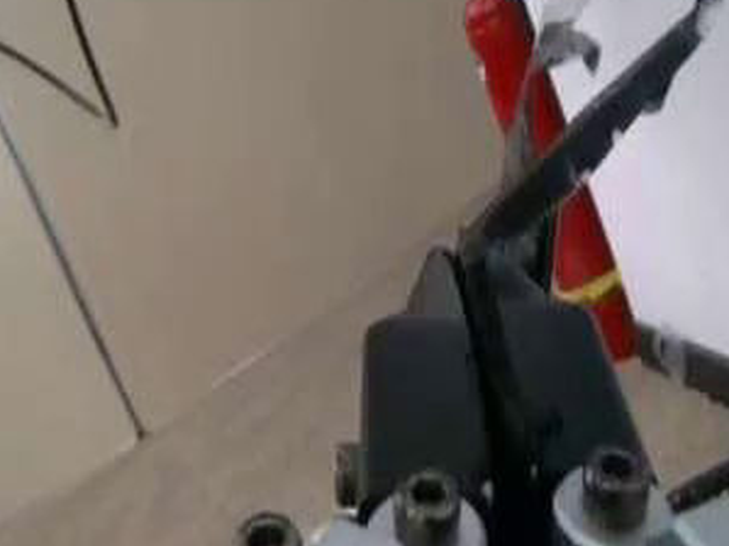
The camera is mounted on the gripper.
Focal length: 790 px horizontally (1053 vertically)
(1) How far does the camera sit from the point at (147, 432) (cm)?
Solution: 221 cm
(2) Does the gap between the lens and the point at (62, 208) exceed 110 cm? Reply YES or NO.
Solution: YES
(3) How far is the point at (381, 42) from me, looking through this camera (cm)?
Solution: 203 cm
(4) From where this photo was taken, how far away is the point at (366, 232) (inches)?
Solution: 84 in
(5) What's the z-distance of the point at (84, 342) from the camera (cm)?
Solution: 217 cm
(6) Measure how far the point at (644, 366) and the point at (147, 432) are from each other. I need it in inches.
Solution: 62 in
